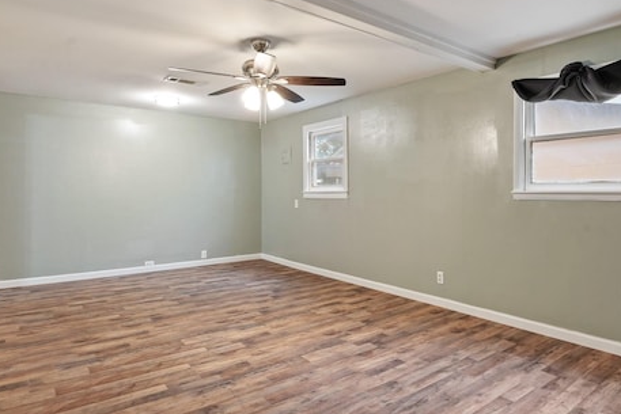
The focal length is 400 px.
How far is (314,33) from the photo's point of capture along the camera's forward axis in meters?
3.09

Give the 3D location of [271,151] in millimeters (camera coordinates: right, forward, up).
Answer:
(-659, 6888, 960)

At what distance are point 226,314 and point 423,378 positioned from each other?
2144 millimetres

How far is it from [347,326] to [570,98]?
2651mm

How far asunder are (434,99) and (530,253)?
1.84 meters

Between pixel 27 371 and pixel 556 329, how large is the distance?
3.99 meters

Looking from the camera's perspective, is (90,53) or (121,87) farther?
(121,87)

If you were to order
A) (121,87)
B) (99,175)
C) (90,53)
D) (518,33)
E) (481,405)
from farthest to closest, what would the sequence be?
(99,175) → (121,87) → (90,53) → (518,33) → (481,405)

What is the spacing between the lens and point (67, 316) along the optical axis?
4.03m

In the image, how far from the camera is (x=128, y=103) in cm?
565

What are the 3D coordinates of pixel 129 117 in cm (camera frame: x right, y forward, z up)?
(-260, 591, 130)

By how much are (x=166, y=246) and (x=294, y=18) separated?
4.49 metres

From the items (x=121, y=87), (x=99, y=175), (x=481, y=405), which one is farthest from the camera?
(x=99, y=175)

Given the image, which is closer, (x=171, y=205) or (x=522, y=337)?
(x=522, y=337)

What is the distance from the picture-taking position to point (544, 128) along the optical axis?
333 centimetres

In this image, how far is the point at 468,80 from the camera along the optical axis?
3.83 meters

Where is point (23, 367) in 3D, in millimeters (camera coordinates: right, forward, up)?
(-1983, 2890, -1114)

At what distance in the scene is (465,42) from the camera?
326 centimetres

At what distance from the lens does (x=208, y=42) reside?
3289mm

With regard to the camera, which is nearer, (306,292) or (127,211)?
(306,292)

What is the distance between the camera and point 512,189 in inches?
137

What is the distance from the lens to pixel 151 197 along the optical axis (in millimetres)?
6129

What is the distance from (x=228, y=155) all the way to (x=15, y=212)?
117 inches
